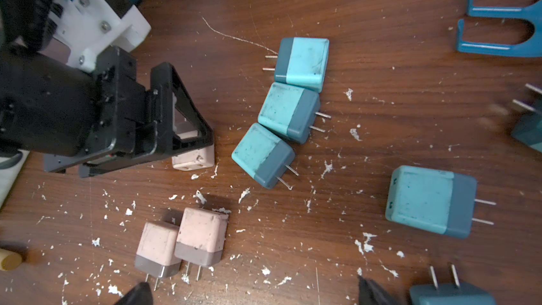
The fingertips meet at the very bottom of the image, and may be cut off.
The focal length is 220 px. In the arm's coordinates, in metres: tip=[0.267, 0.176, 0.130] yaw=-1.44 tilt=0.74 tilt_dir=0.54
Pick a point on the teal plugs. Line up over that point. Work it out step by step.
Teal plugs: at (291, 111)
Going straight down, the gripper lands at: (290, 256)
Gap right in the image: about 0.012 m
Gap up in the image: about 0.119 m
Image right, in the arm's axes = (cos(yaw), sin(yaw)) = (cos(-1.44), sin(-1.44)) = (0.130, -0.991)
Image up, in the arm's axes = (-sin(yaw), cos(yaw)) = (0.991, 0.130)
Move = gap right * image right + gap up * image up = 0.012 * (0.130, -0.991) + 0.119 * (0.991, 0.130) = (0.119, 0.004) m
Goal = tip + move = (0.267, 0.176) + (0.119, 0.004) = (0.386, 0.180) m
Distance to move = sqrt(0.119^2 + 0.004^2) = 0.119 m
Lined up before moving (within 0.02 m)? 0.119 >= 0.02, so no
